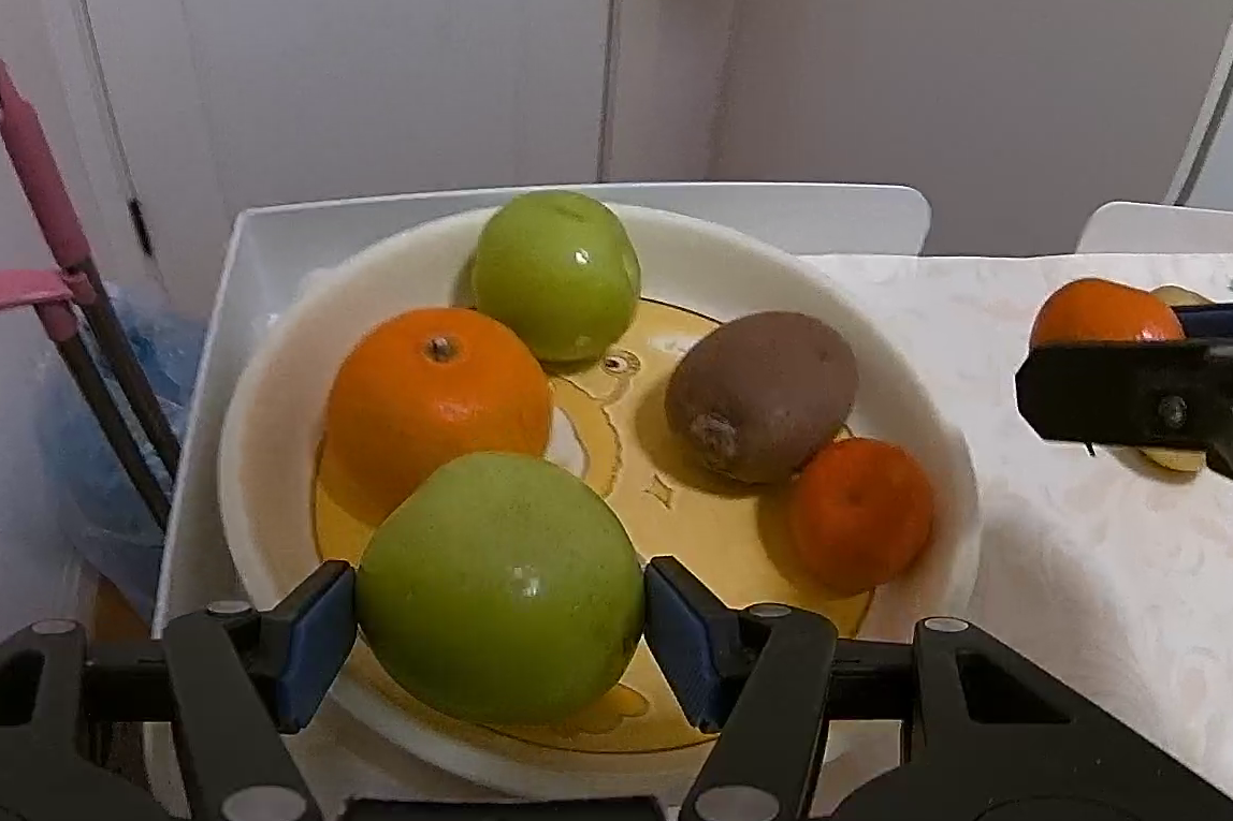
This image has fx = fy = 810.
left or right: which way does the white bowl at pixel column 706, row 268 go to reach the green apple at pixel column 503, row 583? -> left
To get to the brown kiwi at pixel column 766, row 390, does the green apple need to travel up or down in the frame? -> up
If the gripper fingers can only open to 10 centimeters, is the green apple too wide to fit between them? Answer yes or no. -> no
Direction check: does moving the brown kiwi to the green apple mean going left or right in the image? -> left
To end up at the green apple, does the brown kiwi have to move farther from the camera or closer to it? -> closer
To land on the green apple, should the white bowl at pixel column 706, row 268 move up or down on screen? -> down
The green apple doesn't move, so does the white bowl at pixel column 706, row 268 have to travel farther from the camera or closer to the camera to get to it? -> closer
